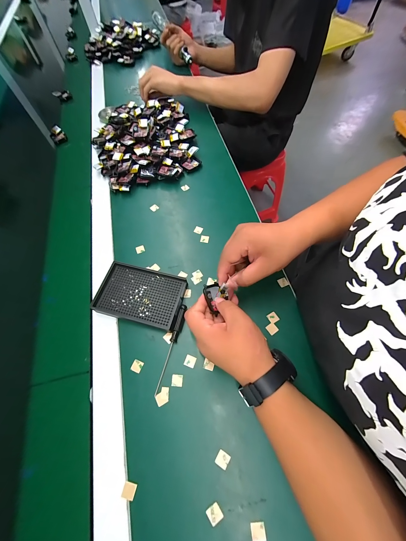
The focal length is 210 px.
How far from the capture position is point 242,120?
771 millimetres

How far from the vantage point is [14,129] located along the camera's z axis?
1.086 m

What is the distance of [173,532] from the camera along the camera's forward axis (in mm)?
245

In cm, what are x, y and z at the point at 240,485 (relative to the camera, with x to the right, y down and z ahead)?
(4.5, 25.9, 25.7)

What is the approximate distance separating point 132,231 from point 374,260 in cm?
39.8

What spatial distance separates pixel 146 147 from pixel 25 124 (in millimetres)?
1116

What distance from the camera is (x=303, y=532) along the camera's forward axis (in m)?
0.237

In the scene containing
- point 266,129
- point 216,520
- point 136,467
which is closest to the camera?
point 216,520

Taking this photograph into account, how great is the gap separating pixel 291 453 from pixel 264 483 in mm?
76

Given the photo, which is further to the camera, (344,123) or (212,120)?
(344,123)

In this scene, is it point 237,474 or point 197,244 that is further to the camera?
point 197,244

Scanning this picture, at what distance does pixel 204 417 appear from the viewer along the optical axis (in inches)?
11.54

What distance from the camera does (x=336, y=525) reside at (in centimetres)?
19.5

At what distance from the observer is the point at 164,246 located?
16.46 inches

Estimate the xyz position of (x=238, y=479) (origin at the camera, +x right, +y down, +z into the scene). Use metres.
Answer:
(0.043, 0.254, 0.260)

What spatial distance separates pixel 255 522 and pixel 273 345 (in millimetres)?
197

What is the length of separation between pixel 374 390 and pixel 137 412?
279mm

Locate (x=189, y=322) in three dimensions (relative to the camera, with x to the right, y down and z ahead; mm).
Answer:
(-17, 69, 282)

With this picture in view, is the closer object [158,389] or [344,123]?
[158,389]

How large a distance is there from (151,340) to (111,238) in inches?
8.77

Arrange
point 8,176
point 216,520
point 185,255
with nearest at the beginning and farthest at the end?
point 216,520 < point 185,255 < point 8,176

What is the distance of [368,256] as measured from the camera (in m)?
0.220

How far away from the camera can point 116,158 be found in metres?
0.493
